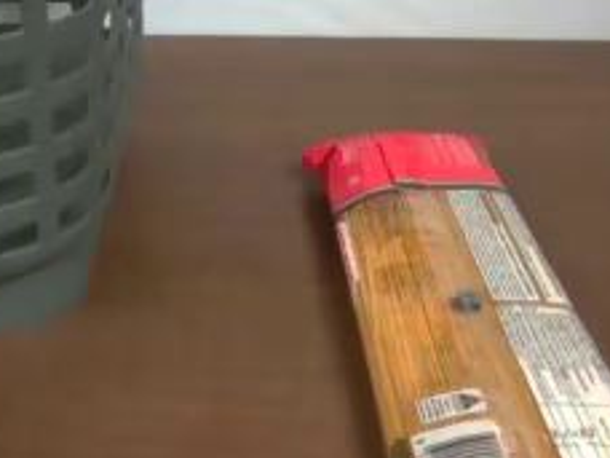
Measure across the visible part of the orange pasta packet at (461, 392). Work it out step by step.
Actual span ≈ 7.8 cm
Opposite edges: (382, 413), (597, 357)
Span in the image = √((597 - 382)² + (413 - 357)²) = 222 px
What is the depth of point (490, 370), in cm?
29.6
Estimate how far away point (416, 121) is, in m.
0.52
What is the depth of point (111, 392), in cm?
33.1
